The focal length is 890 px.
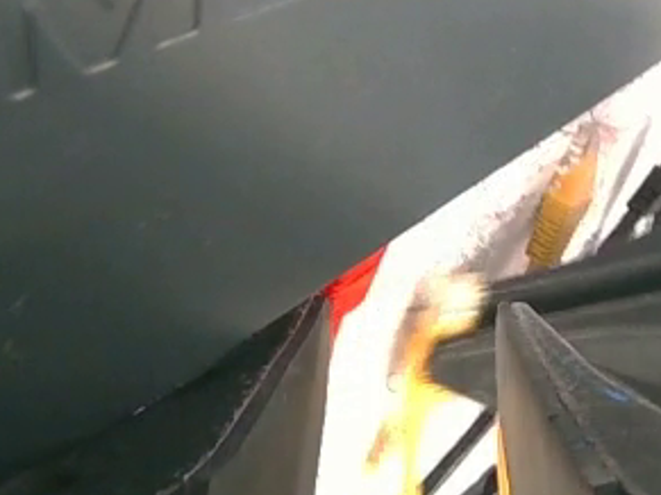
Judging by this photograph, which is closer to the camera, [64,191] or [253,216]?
[64,191]

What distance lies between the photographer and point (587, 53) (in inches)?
5.41

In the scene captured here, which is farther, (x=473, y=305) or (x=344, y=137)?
(x=473, y=305)

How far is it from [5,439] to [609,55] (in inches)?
4.42

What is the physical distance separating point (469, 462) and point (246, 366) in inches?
11.20

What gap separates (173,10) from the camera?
0.07 metres

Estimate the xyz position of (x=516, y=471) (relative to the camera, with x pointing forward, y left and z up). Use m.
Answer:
(0.110, -0.023, -0.028)

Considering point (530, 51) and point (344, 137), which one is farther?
point (530, 51)

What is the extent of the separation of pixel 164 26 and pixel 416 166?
0.180ft

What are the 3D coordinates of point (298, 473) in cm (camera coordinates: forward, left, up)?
(11.7, 0.4, -2.9)

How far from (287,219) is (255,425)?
0.074 ft

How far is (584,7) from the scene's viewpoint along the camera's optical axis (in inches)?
4.91

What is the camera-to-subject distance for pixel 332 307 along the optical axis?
14.8cm

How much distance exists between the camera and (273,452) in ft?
0.32

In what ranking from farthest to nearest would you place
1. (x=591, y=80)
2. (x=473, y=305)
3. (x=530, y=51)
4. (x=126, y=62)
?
(x=473, y=305)
(x=591, y=80)
(x=530, y=51)
(x=126, y=62)

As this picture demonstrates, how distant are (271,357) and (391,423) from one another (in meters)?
0.15

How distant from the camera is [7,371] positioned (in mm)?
74

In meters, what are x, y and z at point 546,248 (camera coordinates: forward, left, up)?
(0.258, -0.064, 0.000)

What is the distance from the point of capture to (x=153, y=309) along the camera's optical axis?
0.09 metres

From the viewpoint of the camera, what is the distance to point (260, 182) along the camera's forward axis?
0.09 metres

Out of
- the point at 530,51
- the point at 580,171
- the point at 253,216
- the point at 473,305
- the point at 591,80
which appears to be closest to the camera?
the point at 253,216

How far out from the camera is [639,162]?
301mm
